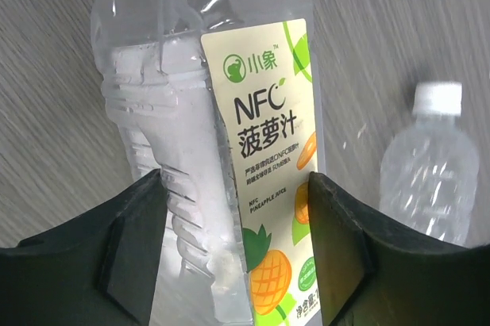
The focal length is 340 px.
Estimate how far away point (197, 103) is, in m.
0.112
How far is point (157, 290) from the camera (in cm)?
22.1
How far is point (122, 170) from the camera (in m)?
0.196
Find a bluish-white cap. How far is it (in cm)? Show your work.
Location: (436, 93)
Endpoints: (437, 114), (438, 81)
Apparent span = √((438 - 437)² + (114 - 81)²) = 33 px
Physical span ≈ 2.3 cm
Depth = focal length · physical span / apparent span = 340 · 2.3 / 33 = 23.7 cm
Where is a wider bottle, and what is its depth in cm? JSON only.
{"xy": [202, 8], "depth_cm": 11.2}
